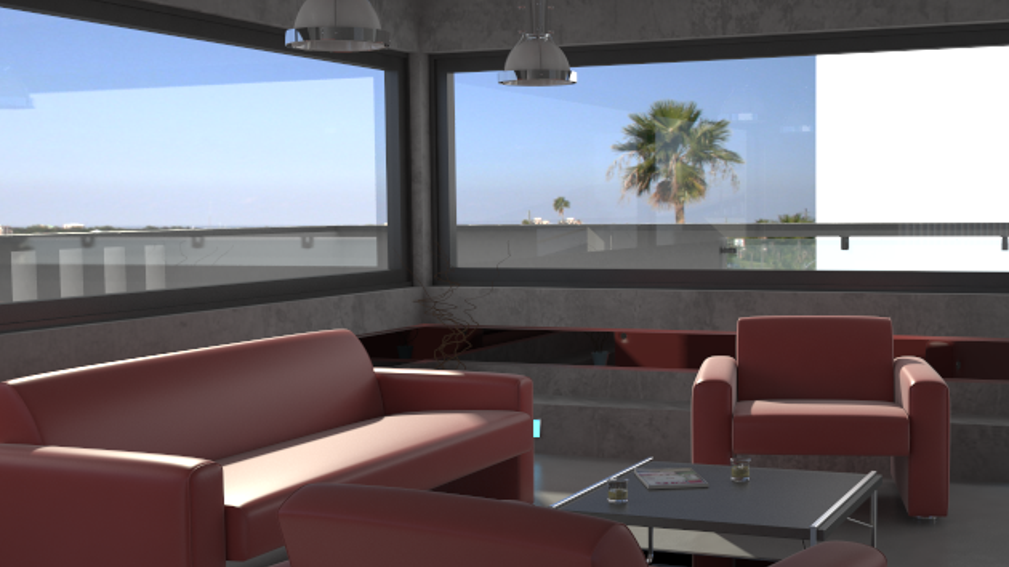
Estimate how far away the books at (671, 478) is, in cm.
544.7
